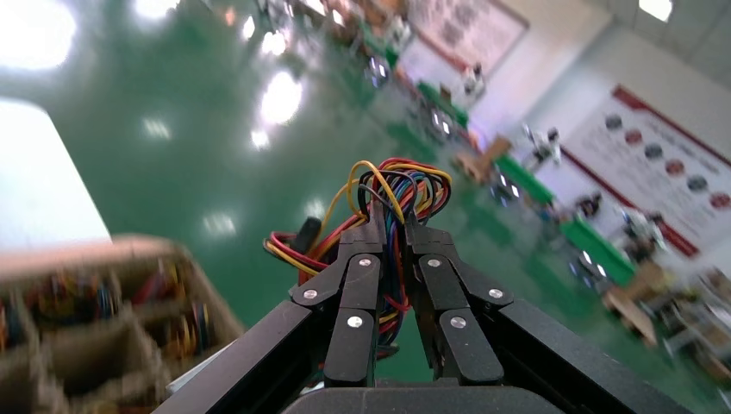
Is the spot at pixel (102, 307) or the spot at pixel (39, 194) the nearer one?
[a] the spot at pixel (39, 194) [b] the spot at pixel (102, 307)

[b] the spot at pixel (102, 307)

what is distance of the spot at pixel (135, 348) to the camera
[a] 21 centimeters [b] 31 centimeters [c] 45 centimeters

[c] 45 centimeters

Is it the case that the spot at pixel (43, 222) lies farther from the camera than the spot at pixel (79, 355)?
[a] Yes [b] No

[a] Yes

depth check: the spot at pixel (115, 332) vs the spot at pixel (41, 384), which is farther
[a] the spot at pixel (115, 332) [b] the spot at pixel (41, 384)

[a] the spot at pixel (115, 332)

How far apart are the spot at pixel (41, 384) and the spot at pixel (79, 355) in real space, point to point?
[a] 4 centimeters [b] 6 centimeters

[b] 6 centimeters

